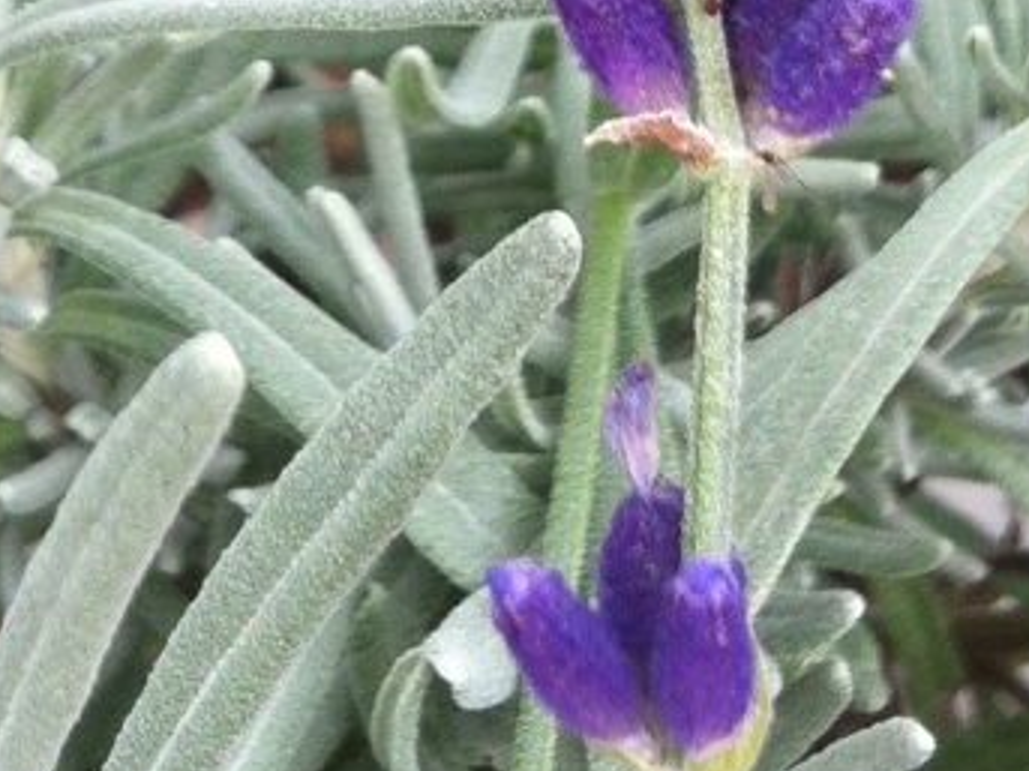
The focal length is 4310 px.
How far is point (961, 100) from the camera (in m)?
0.16
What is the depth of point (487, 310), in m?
0.13
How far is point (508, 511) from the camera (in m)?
0.15
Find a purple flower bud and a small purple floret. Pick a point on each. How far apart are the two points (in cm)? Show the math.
Purple flower bud: pixel (814, 34), depth ≈ 12.9 cm
Small purple floret: pixel (637, 616), depth ≈ 12.8 cm
Offset across the image ≈ 1.8 cm
Depth offset = 12.9 − 12.8 = 0.1 cm
Total distance = √(offset across the image² + depth offset²) = √(1.8² + 0.1²) = 1.8 cm
